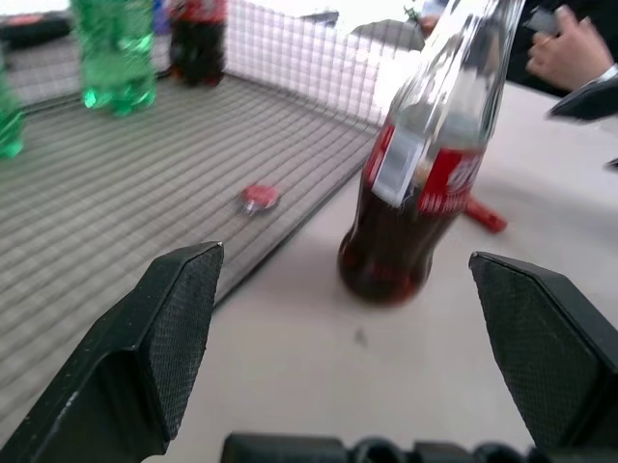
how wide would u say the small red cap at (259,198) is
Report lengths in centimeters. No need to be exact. 2 centimeters
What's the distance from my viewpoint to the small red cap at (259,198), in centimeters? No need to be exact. 27 centimeters
